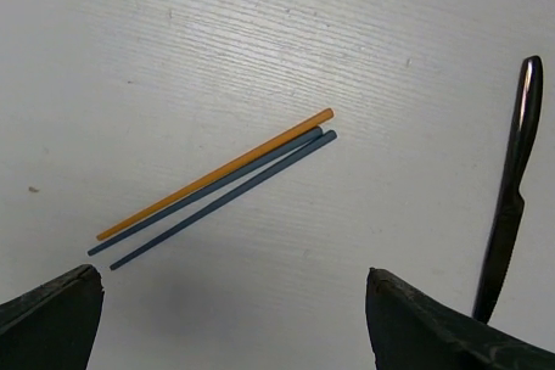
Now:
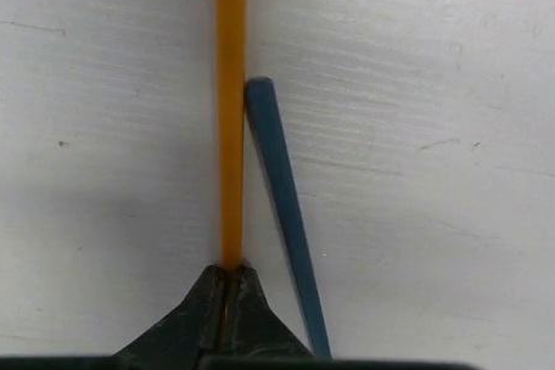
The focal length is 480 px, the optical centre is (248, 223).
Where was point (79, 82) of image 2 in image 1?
[141, 57]
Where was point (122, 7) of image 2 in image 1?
[161, 32]
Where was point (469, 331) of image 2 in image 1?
[304, 191]
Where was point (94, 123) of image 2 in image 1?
[143, 74]
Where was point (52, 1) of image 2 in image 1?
[137, 28]
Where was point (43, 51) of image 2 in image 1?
[129, 45]
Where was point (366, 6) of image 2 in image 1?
[246, 37]
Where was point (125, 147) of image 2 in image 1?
[154, 85]
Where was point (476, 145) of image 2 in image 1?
[292, 93]
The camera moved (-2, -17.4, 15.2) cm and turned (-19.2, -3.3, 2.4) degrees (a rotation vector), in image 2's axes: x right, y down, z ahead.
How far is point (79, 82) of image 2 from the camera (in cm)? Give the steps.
Match in image 1: (141, 57)
Lens distortion: small
Corrected for the turn = (141, 57) rotated by (19.2, 3.3, -2.4) degrees = (140, -146)
Parallax in y = -146 - 82 = -228 px
Pixels from centre = -146 - 223 = -369 px
Depth = (focal length * move down - pixels from centre * move ahead) / parallax = (480 * (-17.4) - (-369) * 15.2) / (-228) = (-8352 - (-5608.8)) / (-228) = -2743.2 / (-228) = 12.0 cm
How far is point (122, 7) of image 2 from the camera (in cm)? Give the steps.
Match in image 1: (161, 32)
Lens distortion: small
Corrected for the turn = (161, 32) rotated by (19.2, 3.3, -2.4) degrees = (160, -184)
Parallax in y = -184 - 7 = -191 px
Pixels from centre = -184 - 223 = -407 px
Depth = (focal length * move down - pixels from centre * move ahead) / parallax = (480 * (-17.4) - (-407) * 15.2) / (-191) = (-8352 - (-6186.4)) / (-191) = -2165.6 / (-191) = 11.3 cm
